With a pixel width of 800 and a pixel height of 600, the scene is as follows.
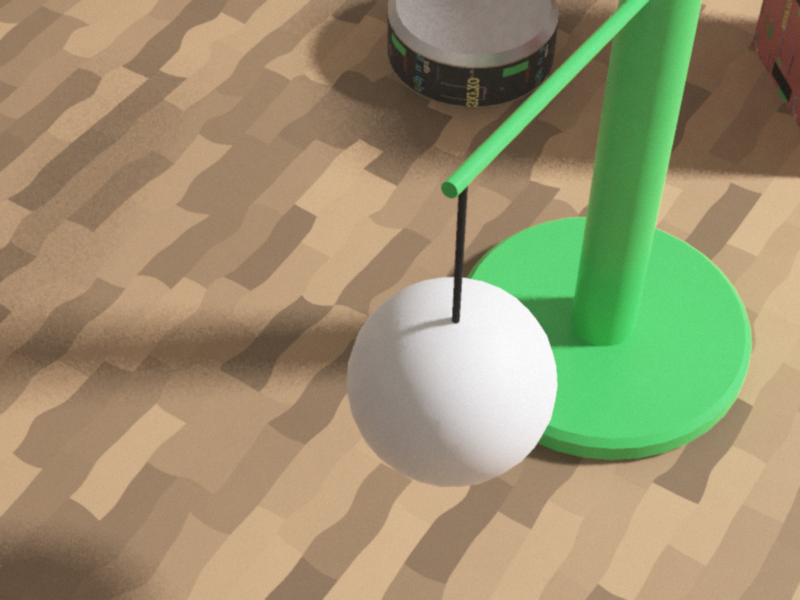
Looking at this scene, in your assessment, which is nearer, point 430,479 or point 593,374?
point 430,479

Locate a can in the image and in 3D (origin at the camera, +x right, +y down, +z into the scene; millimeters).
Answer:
(472, 48), at (35, -121, 720)

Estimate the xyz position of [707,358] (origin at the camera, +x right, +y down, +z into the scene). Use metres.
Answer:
(0.129, 0.024, 0.628)

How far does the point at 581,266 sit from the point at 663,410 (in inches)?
2.66

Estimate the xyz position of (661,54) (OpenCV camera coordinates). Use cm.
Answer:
(8.8, -8.3, 50.8)

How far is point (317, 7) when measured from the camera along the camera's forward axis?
2.600ft

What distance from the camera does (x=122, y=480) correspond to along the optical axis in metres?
0.60

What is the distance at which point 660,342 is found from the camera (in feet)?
2.08

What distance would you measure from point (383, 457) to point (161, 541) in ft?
0.51

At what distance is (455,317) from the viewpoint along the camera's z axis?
44.8 cm

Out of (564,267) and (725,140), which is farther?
(725,140)

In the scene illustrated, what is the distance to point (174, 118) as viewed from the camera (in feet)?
2.42

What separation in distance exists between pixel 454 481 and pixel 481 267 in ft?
0.68

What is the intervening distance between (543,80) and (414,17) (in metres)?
0.07

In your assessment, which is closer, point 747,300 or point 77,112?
point 747,300

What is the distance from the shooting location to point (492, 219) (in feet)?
2.29

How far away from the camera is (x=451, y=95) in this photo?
2.408ft

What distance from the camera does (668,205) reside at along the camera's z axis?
703 mm
